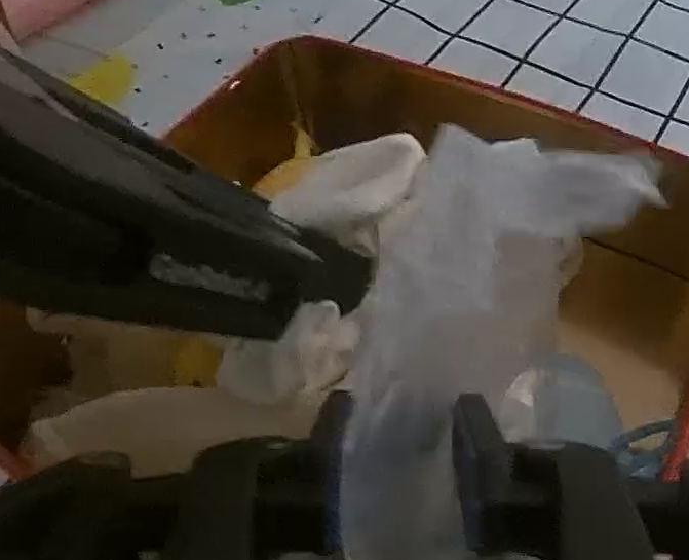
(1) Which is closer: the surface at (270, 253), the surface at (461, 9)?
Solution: surface at (270, 253)
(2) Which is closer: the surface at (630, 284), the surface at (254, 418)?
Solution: surface at (254, 418)
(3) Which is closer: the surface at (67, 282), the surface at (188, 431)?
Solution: surface at (67, 282)
